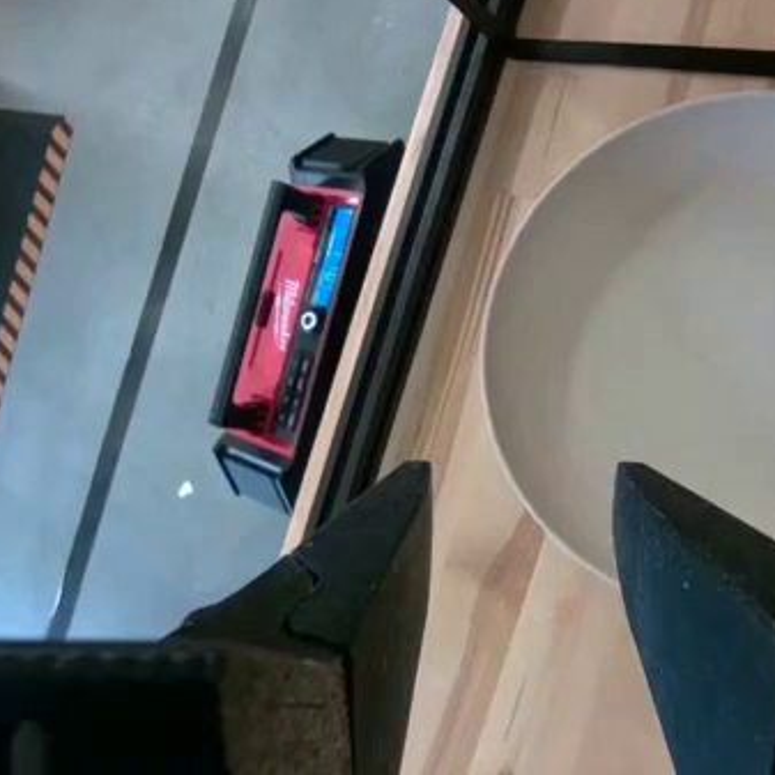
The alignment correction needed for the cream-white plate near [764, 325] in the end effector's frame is 0.109 metres to the right and 0.030 metres down.
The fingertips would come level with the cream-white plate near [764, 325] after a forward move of 0.190 metres.
